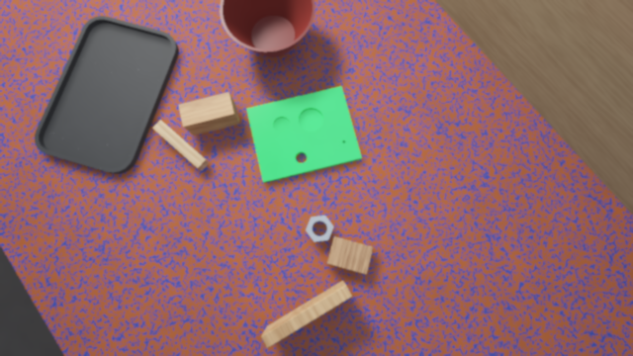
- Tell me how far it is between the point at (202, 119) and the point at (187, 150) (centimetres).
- 5.0 cm
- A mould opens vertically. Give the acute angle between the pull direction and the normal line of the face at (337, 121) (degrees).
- 0 deg
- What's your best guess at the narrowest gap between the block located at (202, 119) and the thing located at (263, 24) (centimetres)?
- 6.1 cm
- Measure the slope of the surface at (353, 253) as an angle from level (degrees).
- 0 deg
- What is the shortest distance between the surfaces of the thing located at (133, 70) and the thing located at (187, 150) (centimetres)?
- 1.3 cm
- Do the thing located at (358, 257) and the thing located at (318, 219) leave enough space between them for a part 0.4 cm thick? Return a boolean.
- true
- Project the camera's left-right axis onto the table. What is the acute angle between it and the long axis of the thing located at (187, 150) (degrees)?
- 41 deg
